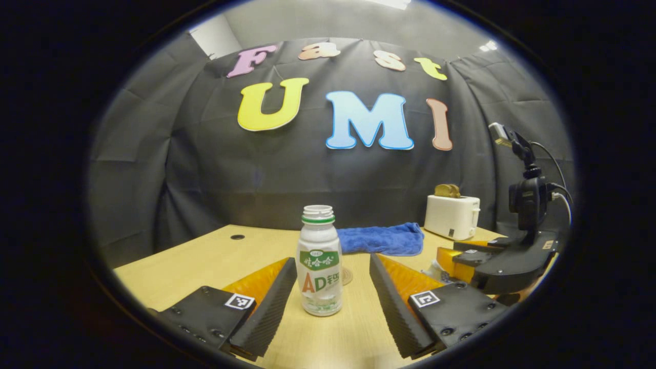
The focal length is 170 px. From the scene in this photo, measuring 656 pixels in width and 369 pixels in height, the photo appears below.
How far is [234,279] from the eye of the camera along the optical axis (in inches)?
9.86

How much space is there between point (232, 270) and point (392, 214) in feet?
1.951

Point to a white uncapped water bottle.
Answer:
(319,261)

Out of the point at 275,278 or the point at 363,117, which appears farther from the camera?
the point at 363,117

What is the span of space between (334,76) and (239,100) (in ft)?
1.444

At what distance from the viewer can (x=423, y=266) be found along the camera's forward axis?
0.304m

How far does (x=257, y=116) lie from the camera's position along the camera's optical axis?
0.550 meters

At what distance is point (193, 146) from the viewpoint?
21.49 inches

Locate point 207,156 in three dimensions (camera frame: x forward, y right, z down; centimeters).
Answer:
(55.4, -52.1, -14.9)

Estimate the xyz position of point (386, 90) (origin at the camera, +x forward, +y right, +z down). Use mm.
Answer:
(569, 262, -483)

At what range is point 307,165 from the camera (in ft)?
1.886

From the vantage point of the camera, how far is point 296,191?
58.3 cm

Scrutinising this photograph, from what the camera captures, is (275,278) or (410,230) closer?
(275,278)

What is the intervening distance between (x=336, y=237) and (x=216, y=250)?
0.415m

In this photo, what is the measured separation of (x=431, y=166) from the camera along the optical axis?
60.2cm

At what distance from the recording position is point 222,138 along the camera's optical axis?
1.812 ft

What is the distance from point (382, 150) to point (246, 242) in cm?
61.0
